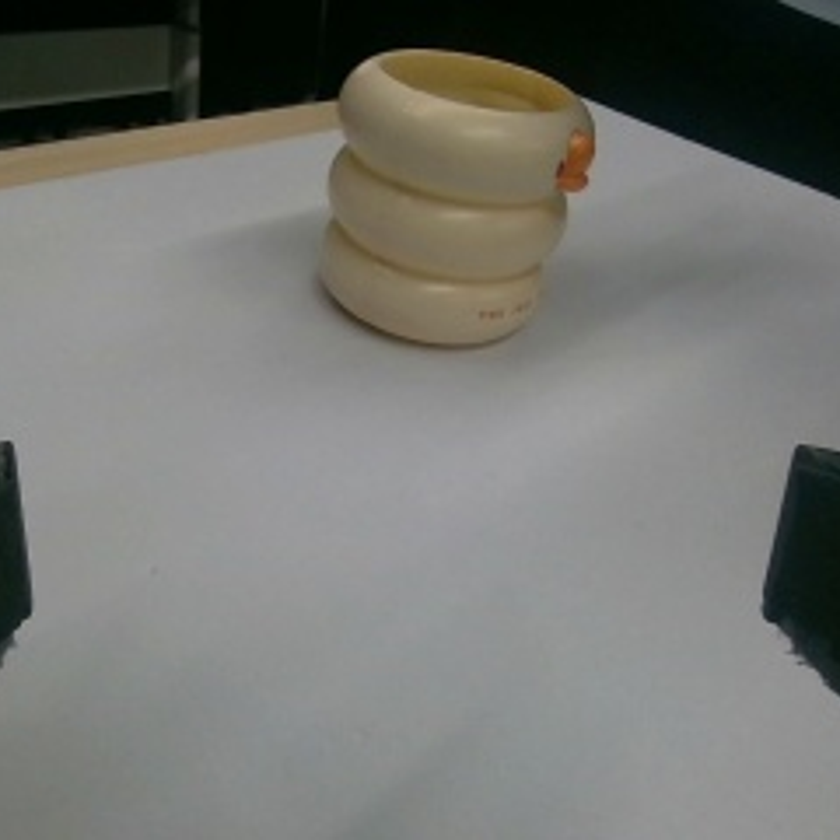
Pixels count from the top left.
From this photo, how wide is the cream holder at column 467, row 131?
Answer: About 0.10 m
